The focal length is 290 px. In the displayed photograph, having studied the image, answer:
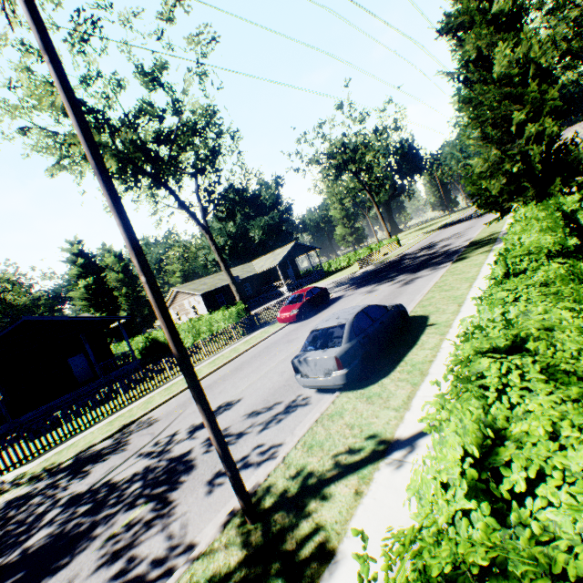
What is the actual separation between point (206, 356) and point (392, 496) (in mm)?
16050

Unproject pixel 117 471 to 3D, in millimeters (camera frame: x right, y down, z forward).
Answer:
(-4814, 4991, 8086)

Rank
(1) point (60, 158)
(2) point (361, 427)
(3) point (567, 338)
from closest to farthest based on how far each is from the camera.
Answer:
(3) point (567, 338) → (2) point (361, 427) → (1) point (60, 158)

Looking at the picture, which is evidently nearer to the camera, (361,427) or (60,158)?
(361,427)

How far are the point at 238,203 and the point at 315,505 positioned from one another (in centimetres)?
2462

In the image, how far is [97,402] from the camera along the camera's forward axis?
1400 cm

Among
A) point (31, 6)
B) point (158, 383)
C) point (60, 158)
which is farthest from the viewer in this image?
point (60, 158)

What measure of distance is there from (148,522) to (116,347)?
39.9 meters

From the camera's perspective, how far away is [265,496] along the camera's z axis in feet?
16.0

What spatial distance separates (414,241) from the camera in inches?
1714

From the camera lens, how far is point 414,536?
1.52 metres

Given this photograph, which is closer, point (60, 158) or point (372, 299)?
point (372, 299)

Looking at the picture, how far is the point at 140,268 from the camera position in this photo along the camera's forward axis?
13.4ft

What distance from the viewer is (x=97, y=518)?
629cm

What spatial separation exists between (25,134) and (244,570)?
25597mm

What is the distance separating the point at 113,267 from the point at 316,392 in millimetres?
71835

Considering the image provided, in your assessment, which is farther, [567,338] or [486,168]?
[486,168]

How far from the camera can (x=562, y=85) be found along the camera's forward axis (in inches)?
3098

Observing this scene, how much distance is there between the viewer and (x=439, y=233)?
4222 cm

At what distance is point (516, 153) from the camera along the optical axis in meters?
17.2

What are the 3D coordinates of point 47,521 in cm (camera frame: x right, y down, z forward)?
(-579, 547, 693)

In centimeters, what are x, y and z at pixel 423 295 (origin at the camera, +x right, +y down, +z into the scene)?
(594, 18, 1315)

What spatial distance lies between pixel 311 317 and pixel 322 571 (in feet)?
50.4
